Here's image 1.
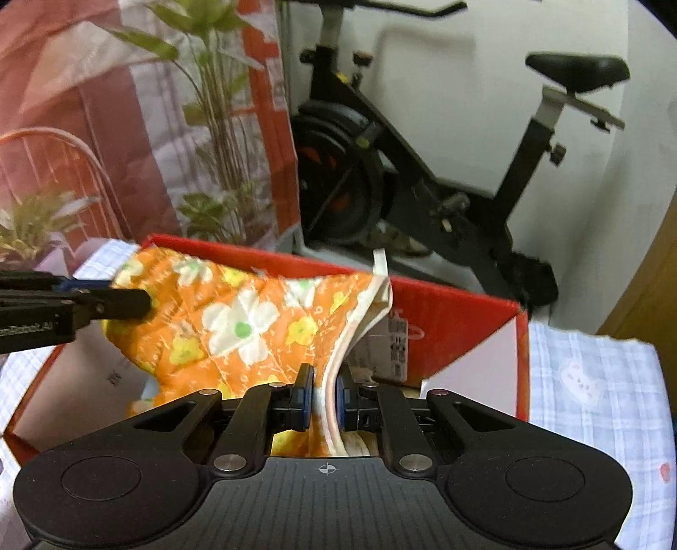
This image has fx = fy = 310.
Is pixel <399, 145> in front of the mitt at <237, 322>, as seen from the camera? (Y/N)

N

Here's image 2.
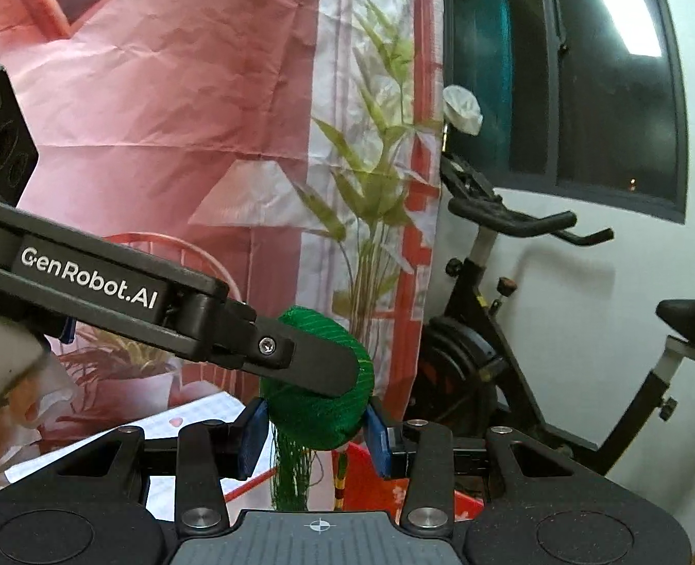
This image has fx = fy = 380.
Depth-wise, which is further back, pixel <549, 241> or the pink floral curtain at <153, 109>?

pixel <549, 241>

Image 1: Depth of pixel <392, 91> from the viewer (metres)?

0.883

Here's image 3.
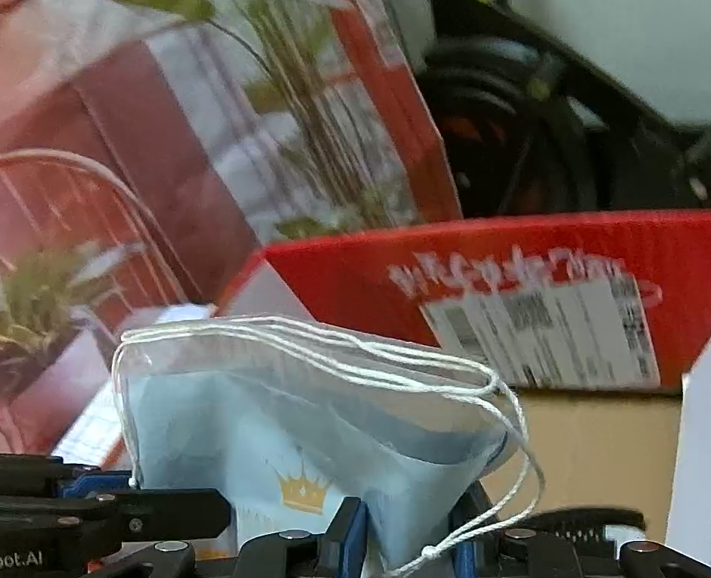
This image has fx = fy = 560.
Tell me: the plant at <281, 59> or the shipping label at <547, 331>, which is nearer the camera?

shipping label

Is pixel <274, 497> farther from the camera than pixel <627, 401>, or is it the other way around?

pixel <627, 401>

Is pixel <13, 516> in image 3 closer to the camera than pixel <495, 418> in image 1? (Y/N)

N

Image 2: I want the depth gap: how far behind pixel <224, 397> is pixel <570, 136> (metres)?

0.438

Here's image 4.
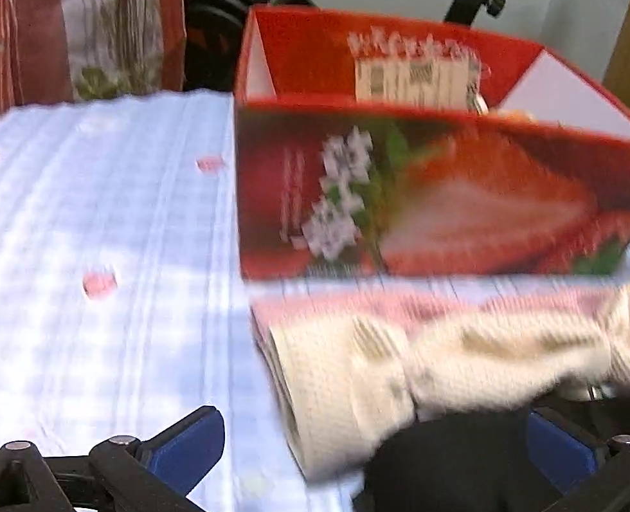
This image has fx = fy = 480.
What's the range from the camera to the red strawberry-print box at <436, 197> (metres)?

0.280

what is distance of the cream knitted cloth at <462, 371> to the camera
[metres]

0.222

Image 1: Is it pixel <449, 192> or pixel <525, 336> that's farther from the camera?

pixel <449, 192>

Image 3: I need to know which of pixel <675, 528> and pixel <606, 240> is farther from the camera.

pixel <606, 240>

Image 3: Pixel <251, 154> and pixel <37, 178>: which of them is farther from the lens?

pixel <251, 154>

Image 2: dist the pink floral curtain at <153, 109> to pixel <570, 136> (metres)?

1.248

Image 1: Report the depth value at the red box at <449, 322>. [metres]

0.194

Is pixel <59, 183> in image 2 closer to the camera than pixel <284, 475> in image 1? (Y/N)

N

